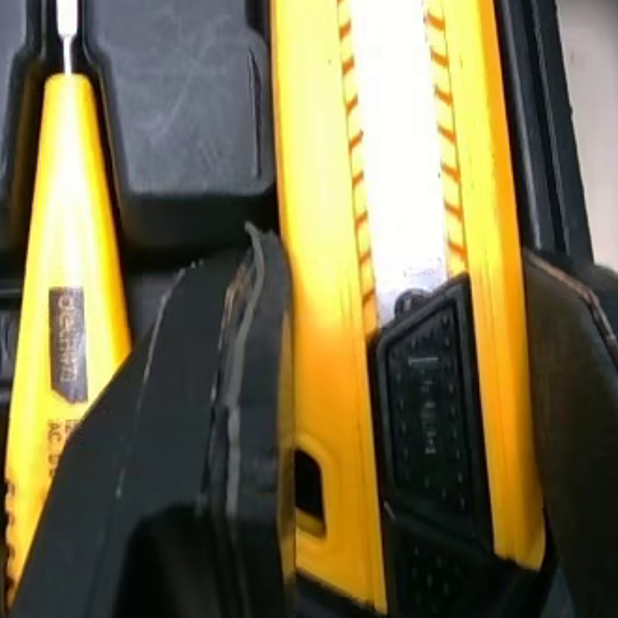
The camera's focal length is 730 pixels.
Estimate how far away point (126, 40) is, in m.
0.10
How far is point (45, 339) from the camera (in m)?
0.09
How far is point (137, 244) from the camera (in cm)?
10.1
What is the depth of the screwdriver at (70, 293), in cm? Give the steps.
True span ≈ 1.3 cm
Opposite edges: (22, 289), (123, 299)
Span in pixels = √((123 - 22)² + (299 - 289)²) = 101 px
Depth = focal length · true span / span in pixels = 730 · 1.3 / 101 = 9.4 cm
